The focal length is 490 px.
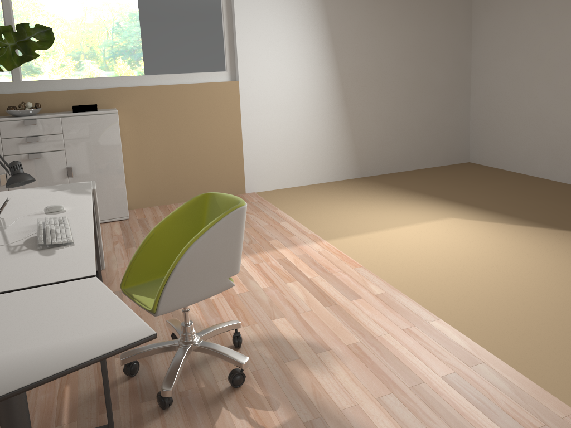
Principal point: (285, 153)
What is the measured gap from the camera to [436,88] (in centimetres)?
653

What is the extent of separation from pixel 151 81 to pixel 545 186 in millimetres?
4454

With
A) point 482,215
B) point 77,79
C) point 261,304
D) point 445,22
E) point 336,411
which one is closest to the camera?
point 336,411

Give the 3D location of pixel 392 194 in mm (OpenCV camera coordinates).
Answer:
(1179, 451, 5417)

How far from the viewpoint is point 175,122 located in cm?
531

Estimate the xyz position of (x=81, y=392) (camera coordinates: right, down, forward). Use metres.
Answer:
(-0.94, 1.10, 2.25)

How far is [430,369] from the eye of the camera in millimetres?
2299

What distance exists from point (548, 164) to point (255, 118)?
3.45 meters

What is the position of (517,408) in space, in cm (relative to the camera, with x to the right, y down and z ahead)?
(95, 105, 201)

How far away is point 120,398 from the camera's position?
2191 mm

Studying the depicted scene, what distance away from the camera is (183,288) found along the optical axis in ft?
6.91

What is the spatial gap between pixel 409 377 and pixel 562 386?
2.14 feet

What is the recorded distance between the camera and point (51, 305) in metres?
1.60

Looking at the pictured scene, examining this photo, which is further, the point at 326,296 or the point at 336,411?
the point at 326,296

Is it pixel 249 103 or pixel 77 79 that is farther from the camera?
pixel 249 103

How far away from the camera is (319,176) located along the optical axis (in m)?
6.06

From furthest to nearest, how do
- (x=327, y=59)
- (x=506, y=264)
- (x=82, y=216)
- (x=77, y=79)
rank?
(x=327, y=59)
(x=77, y=79)
(x=506, y=264)
(x=82, y=216)

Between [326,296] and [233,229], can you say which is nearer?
[233,229]

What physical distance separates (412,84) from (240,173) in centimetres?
255

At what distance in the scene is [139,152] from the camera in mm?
5216

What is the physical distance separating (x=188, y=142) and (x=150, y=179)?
0.56 m

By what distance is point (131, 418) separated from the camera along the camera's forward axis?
2.06 meters

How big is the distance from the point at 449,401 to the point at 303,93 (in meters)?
4.16
